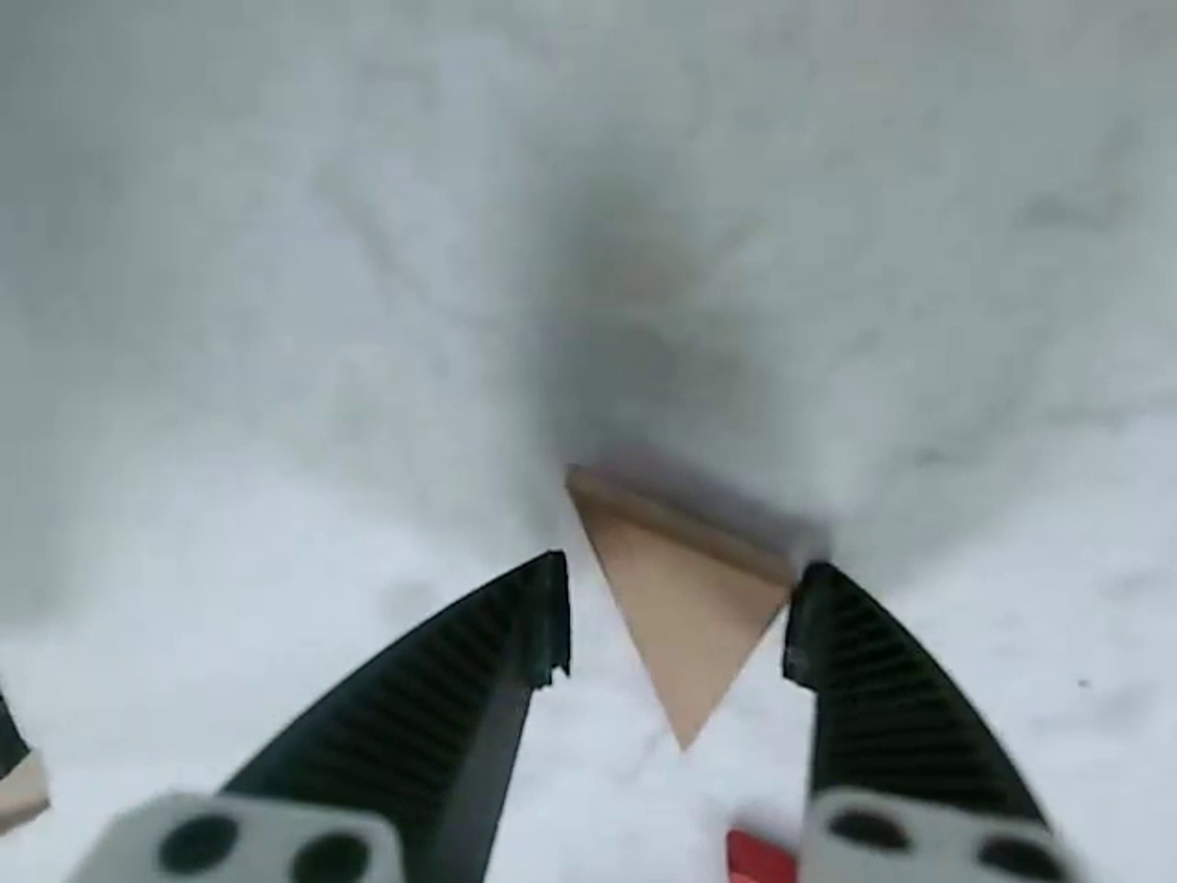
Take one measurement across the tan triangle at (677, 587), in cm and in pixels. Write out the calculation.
Actual size ≈ 2.6 cm
Edge pixels: (622, 611), (761, 551)
Apparent size = sqrt((761 - 622)^2 + (611 - 551)^2) = 151 px
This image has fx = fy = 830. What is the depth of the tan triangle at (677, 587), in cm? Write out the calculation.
Distance from the camera = focal length * actual size / apparent size = 830 * 2.6 / 151 = 14.3 cm
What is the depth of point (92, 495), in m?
0.158
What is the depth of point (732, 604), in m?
0.135
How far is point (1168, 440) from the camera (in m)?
0.116
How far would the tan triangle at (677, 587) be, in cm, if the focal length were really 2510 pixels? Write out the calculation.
Distance from the camera = focal length * actual size / apparent size = 2510 * 2.6 / 151 = 43.2 cm
